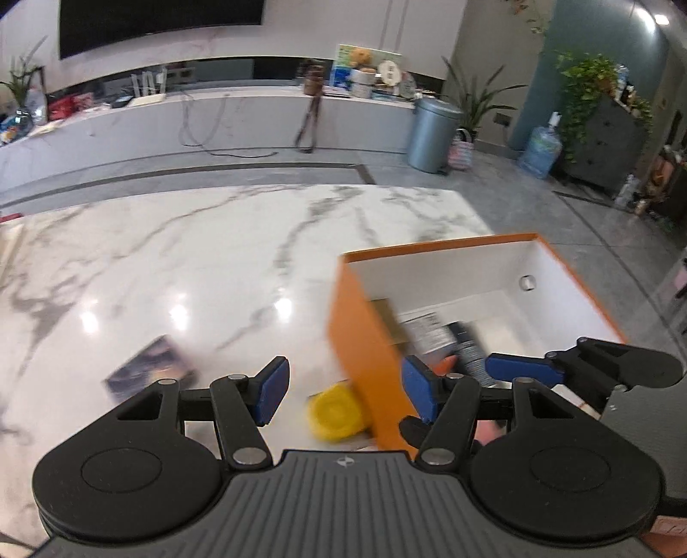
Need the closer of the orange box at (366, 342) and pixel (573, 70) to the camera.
orange box at (366, 342)

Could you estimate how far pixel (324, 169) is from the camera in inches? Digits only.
58.8

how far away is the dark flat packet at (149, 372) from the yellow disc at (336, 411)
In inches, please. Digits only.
7.2

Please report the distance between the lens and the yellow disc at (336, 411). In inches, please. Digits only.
10.8

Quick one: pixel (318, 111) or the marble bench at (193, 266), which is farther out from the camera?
pixel (318, 111)

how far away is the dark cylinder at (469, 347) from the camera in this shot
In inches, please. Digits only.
13.0

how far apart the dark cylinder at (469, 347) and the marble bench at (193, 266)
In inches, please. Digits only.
14.0

